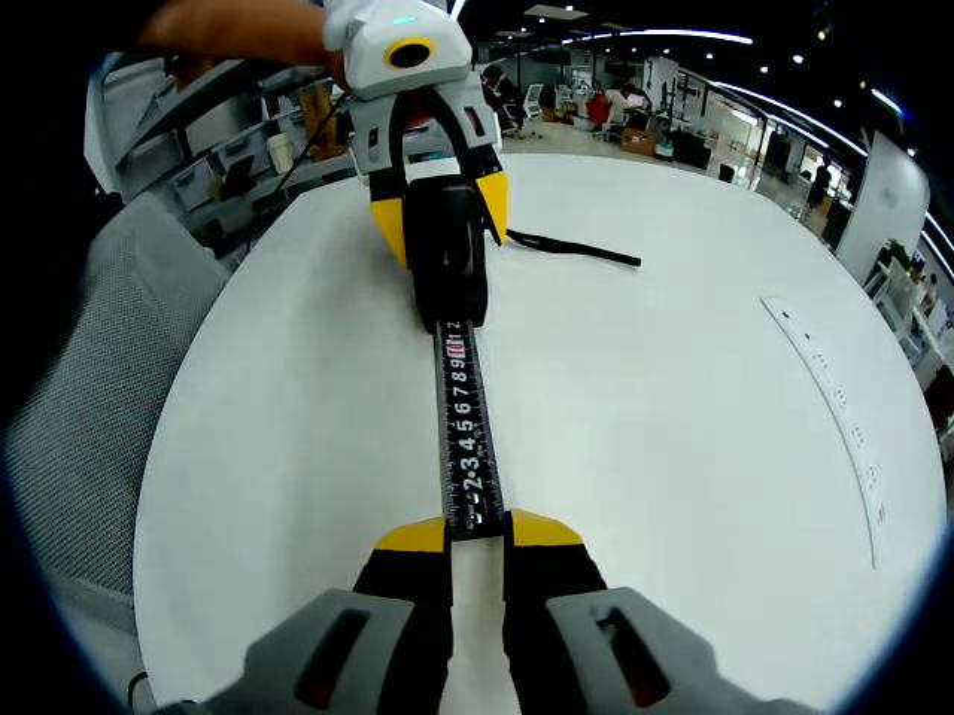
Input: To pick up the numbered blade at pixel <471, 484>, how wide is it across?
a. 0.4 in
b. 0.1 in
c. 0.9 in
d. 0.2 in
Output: c
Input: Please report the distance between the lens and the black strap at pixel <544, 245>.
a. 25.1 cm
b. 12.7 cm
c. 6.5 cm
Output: a
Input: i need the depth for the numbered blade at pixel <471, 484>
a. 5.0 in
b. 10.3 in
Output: a
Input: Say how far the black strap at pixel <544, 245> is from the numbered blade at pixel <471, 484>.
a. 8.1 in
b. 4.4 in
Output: a
